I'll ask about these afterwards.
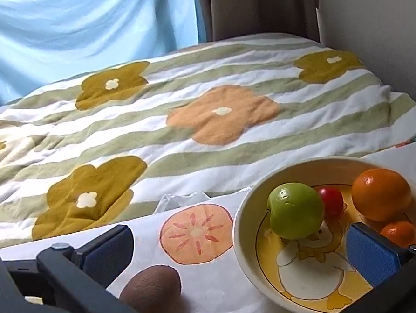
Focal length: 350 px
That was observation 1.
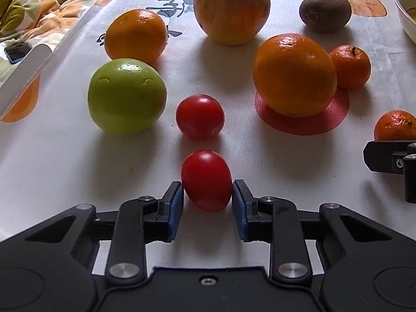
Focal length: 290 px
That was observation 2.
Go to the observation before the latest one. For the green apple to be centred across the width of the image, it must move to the left.
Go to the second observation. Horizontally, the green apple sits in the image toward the left.
